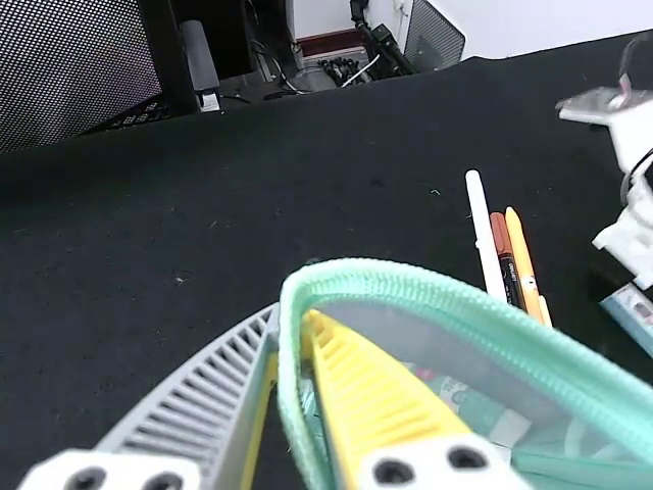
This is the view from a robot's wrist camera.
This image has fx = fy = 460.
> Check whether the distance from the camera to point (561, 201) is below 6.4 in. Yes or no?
no
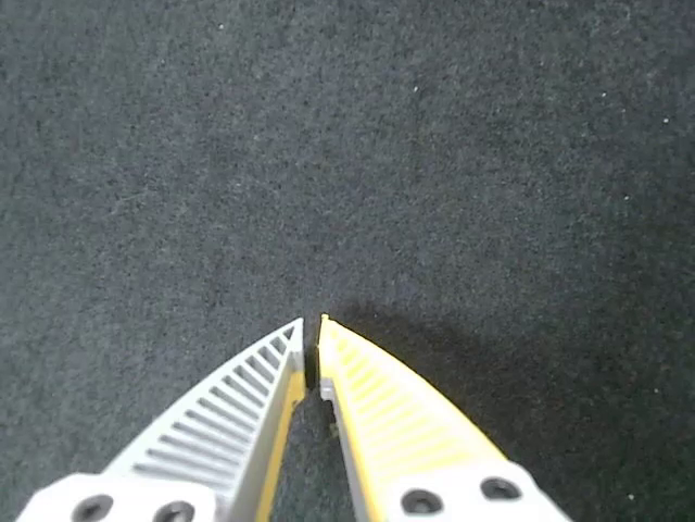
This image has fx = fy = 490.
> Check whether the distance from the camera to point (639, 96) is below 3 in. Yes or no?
no
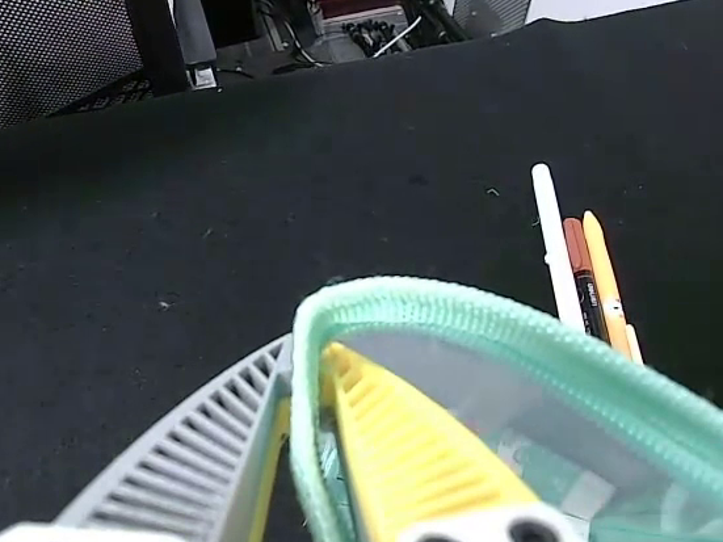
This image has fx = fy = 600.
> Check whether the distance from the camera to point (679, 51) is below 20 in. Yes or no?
yes
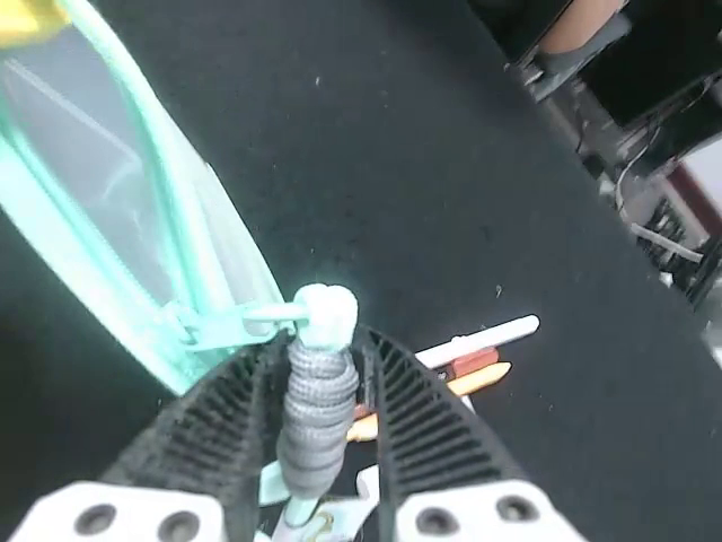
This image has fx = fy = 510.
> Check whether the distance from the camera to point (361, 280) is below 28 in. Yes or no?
yes
